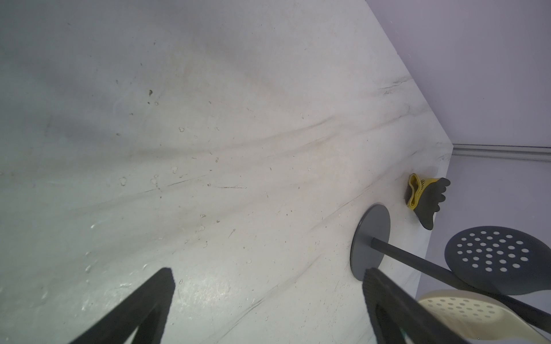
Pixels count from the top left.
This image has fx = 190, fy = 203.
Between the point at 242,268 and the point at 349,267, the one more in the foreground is the point at 242,268.
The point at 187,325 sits 18 centimetres from the camera.
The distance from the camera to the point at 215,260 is 19 centimetres.
